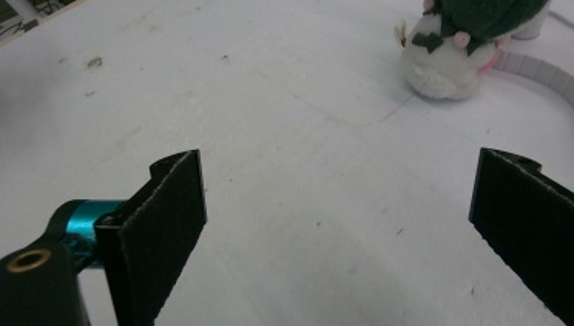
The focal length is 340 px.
In the depth comparison of the plush toy located at [469, 31] and point [34, 96], the closer one is the plush toy located at [469, 31].
Measured from the camera, point [360, 22] is 0.295 meters away.
Depth comparison of point [173, 158] and point [42, 105]: the farther is point [42, 105].
Point [550, 227] sits 0.070 meters from the camera.
